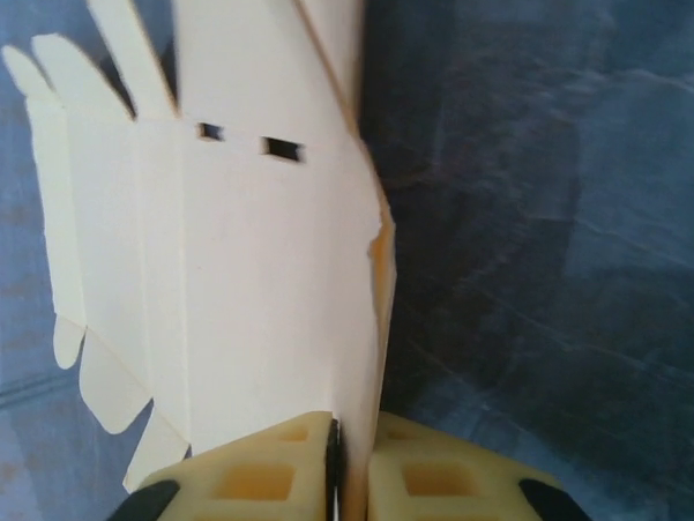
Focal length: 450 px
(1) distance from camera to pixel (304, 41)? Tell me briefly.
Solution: The distance from the camera to pixel (304, 41) is 11.3 cm.
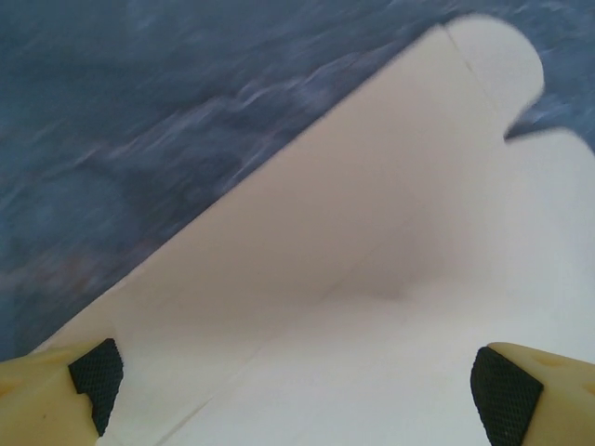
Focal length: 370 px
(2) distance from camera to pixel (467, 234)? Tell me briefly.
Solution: The distance from the camera to pixel (467, 234) is 12.4 cm.
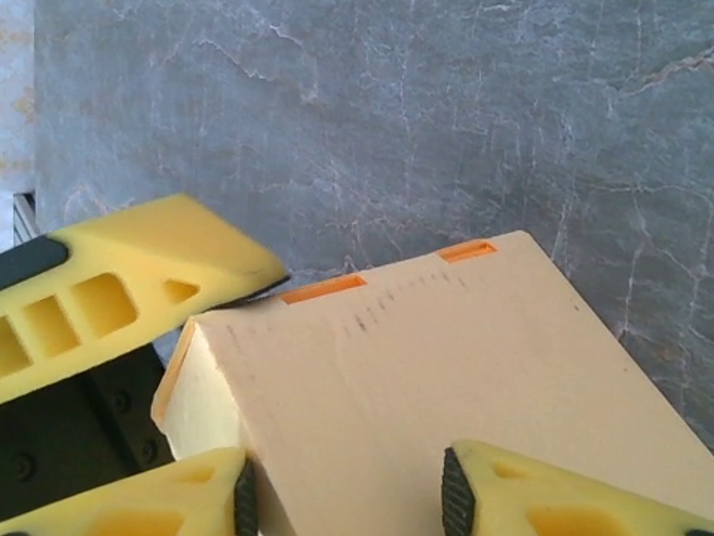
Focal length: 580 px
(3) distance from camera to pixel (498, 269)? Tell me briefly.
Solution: The distance from the camera to pixel (498, 269) is 14.2 cm.
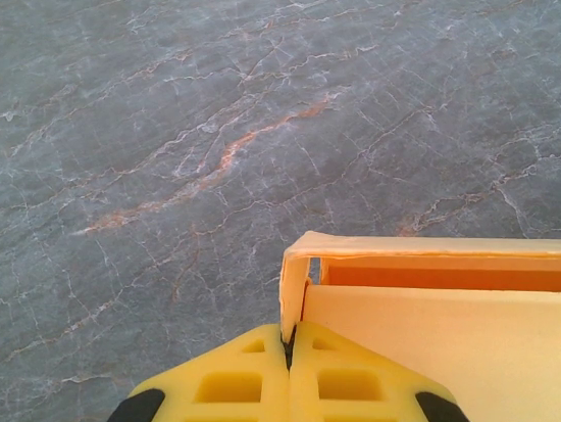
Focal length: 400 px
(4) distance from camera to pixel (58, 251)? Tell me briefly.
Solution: The distance from the camera to pixel (58, 251) is 22.7 cm.
